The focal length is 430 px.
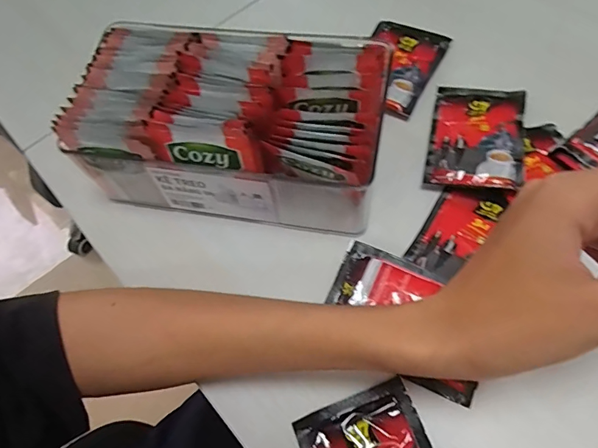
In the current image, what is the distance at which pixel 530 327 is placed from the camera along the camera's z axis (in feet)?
0.555

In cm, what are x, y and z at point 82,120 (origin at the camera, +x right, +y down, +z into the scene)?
(-13.9, -6.7, 27.8)

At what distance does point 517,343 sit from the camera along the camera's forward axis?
172mm

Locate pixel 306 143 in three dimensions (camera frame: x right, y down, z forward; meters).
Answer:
(0.004, -0.050, 0.269)

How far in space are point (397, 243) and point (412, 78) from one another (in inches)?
5.99

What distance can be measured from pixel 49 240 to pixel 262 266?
4.395 ft

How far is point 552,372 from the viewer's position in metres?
0.253

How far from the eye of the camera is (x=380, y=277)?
10.97 inches

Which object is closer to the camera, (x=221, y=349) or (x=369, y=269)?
(x=221, y=349)

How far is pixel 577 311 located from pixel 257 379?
180 mm

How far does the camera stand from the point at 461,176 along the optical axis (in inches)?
12.37

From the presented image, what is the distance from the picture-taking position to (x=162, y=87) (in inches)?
11.01

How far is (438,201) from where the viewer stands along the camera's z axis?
313mm

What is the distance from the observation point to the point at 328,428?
247mm

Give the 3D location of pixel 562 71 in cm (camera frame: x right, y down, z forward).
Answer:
(32.2, -18.6, 52.9)

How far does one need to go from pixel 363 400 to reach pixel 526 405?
0.093m

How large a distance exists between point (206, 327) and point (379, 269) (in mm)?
117

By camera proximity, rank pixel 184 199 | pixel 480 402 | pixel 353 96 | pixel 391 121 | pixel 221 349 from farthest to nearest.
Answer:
1. pixel 391 121
2. pixel 184 199
3. pixel 353 96
4. pixel 480 402
5. pixel 221 349

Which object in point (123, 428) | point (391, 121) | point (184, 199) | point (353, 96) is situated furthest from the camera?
point (123, 428)

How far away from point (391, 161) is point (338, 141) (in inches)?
3.26

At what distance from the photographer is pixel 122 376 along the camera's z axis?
24.0 cm

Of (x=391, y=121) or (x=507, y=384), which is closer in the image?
(x=507, y=384)

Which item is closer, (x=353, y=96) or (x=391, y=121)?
(x=353, y=96)
